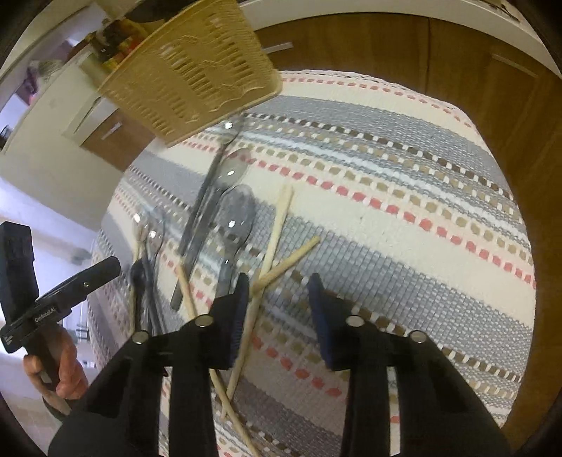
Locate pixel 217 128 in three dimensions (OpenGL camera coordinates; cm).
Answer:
(-6.7, 10.8, -21.0)

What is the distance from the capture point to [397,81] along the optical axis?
0.884ft

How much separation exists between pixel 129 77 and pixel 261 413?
311 millimetres

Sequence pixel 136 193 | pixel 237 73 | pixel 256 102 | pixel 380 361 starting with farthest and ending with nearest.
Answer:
pixel 136 193
pixel 256 102
pixel 237 73
pixel 380 361

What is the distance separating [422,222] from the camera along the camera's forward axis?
105 millimetres

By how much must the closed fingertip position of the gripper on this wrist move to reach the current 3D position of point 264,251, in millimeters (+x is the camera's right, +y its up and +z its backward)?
(-11, 22, -9)

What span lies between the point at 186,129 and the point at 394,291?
0.879 ft

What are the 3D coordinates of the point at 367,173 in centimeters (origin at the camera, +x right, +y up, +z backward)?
(5.6, 3.6, -12.8)

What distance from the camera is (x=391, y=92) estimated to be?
0.459 feet

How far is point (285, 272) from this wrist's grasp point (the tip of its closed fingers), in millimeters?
11

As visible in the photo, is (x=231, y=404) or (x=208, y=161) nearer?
(x=231, y=404)

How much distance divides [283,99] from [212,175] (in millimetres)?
102

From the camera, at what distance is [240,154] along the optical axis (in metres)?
0.18

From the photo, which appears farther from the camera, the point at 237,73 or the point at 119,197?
the point at 119,197

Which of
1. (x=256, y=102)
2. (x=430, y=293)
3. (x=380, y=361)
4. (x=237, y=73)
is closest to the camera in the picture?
(x=380, y=361)

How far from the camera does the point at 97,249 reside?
0.827 ft

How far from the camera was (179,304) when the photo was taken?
0.493 ft

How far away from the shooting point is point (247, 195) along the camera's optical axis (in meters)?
0.16

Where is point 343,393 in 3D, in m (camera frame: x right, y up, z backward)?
(0.035, -0.090, -0.089)

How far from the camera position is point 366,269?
0.11m

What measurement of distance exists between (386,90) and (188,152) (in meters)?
0.21

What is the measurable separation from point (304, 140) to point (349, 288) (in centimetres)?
11.2

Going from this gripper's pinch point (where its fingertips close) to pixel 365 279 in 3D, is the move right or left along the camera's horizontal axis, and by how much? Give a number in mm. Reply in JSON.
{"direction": "right", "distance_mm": 45}

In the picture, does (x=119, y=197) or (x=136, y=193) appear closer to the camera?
(x=136, y=193)

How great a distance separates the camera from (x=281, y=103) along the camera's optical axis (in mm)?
184

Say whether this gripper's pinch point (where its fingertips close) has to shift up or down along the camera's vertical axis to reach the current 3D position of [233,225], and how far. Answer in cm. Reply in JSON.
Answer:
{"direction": "up", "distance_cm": 3.9}

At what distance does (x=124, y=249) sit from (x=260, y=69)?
0.830 feet
